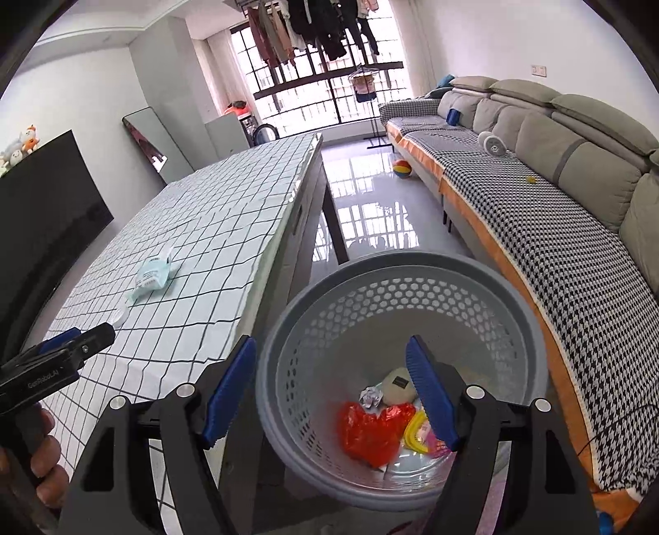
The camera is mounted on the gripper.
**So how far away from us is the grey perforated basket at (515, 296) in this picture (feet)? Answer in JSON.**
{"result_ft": 0.6}

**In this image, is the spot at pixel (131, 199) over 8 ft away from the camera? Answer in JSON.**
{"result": false}

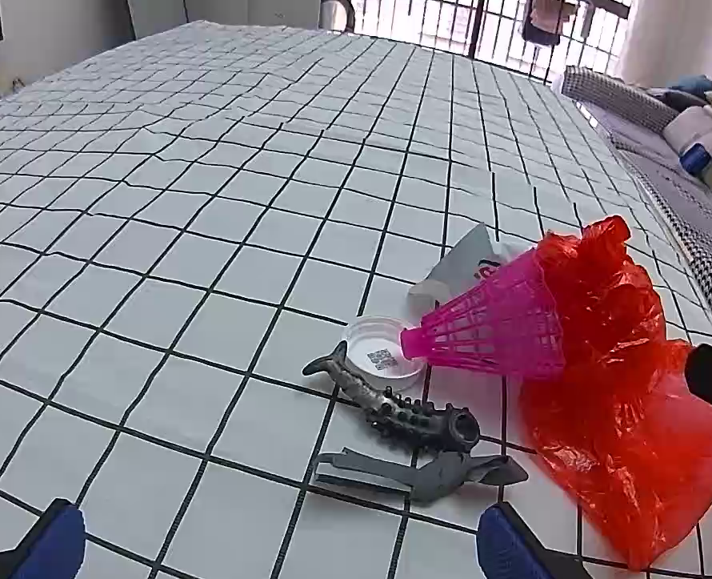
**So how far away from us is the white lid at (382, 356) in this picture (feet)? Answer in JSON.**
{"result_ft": 0.8}

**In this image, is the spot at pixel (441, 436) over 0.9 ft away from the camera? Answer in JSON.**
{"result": false}

